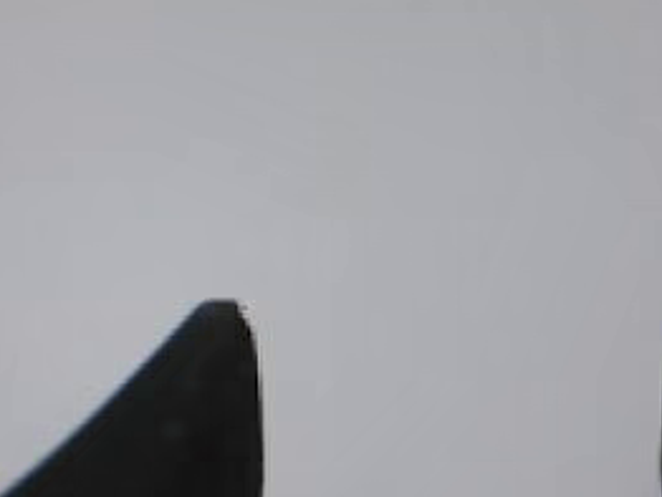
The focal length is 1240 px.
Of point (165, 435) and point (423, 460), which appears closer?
point (165, 435)

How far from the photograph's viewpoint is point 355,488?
1.087 ft

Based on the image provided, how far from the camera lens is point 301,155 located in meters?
0.374

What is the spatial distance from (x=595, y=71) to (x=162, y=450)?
0.308 m

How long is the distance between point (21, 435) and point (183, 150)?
0.301 feet

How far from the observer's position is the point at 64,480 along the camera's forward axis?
3.57 inches

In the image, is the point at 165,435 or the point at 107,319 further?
the point at 107,319

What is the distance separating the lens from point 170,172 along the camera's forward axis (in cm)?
37.5

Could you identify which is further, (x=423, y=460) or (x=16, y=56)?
(x=16, y=56)

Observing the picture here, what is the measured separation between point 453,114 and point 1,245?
0.446 feet

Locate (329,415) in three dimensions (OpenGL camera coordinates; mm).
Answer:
(0, -44, -340)

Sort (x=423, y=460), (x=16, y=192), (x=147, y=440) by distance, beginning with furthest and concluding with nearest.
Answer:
(x=16, y=192) > (x=423, y=460) > (x=147, y=440)

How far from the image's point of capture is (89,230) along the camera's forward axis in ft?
1.211

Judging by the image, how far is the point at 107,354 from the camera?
13.89 inches

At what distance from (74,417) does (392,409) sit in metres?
0.084

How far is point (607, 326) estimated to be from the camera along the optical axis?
1.126 ft

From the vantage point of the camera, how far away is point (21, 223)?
1.221ft

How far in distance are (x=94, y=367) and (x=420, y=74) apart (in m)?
0.129

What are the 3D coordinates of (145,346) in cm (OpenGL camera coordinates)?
(-5.0, -2.6, -35.3)

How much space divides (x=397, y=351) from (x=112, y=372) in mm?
77

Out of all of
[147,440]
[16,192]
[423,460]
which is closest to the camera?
[147,440]

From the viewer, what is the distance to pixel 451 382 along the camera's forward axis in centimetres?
34.0

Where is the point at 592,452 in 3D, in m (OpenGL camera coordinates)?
(0.069, -0.054, -0.329)
